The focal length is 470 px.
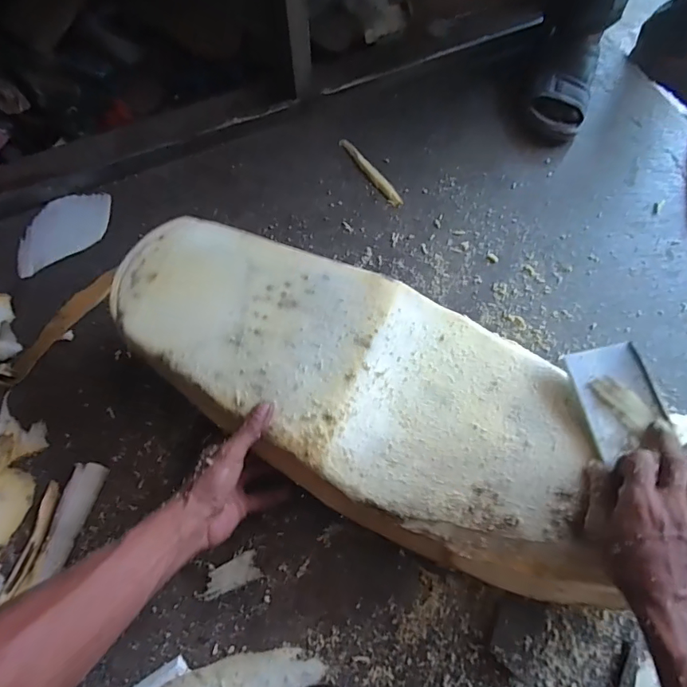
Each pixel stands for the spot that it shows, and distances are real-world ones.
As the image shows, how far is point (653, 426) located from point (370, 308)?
30.7 cm

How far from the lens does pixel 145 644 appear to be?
531 mm

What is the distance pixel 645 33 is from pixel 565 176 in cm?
37.3

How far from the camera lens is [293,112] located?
0.780 metres

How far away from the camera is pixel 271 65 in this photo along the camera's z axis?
0.782 meters

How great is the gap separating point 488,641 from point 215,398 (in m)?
0.408

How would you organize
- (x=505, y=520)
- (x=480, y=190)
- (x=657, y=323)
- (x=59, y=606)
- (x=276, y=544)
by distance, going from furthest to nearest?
1. (x=480, y=190)
2. (x=657, y=323)
3. (x=276, y=544)
4. (x=505, y=520)
5. (x=59, y=606)

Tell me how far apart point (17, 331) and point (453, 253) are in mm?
648

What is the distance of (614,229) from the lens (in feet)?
2.401

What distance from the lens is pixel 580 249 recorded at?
2.353 ft

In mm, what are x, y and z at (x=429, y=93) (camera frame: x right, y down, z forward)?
(151, -441, 824)

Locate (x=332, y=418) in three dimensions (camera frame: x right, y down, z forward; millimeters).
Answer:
(-11, 77, 475)

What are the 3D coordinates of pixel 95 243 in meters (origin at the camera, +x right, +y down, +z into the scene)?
(-0.383, -0.155, 0.722)

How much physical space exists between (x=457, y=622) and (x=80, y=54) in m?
0.938

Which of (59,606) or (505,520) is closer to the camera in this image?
(59,606)

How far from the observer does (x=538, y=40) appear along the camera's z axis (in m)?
0.775

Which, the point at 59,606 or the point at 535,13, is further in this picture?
the point at 535,13

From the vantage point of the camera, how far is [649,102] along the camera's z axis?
0.828 m

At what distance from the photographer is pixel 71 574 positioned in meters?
0.348

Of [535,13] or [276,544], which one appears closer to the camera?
[276,544]

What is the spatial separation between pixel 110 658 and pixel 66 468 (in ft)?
0.749

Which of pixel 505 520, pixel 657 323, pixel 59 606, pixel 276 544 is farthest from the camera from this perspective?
pixel 657 323

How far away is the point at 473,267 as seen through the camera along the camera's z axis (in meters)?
0.708
